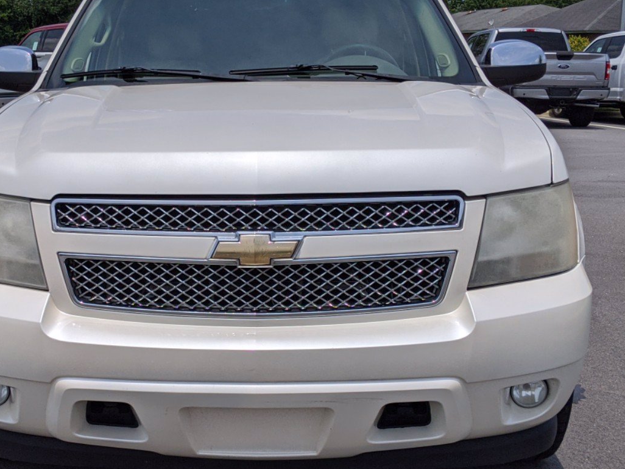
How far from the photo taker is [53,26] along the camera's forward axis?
18.8m

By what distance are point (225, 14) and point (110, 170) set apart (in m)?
1.72

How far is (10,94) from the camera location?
16.7 m

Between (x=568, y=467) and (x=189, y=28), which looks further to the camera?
(x=189, y=28)

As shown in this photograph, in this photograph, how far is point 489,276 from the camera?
8.94 ft

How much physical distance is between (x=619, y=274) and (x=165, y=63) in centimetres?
387

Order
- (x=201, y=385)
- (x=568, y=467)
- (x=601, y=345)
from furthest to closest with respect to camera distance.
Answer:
1. (x=601, y=345)
2. (x=568, y=467)
3. (x=201, y=385)

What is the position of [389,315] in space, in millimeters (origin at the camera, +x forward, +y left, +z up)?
(2659, -207, -219)

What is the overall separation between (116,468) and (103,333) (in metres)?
0.47

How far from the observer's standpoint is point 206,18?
415cm

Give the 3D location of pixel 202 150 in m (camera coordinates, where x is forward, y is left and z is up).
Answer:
(2.65, 0.30, 0.23)

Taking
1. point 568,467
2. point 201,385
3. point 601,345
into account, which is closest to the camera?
point 201,385

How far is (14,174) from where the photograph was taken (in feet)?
8.88

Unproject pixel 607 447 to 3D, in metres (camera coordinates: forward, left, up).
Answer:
(3.64, -1.08, -0.78)

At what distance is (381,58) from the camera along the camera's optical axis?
13.4 ft

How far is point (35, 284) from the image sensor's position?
267 cm

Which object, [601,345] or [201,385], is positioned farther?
[601,345]

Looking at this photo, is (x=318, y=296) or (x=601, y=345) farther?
(x=601, y=345)

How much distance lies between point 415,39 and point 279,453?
2170mm

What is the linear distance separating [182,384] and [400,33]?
2.21 meters

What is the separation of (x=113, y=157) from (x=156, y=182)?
0.55ft

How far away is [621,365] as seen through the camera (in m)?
4.64

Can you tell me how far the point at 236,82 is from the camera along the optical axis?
12.2ft
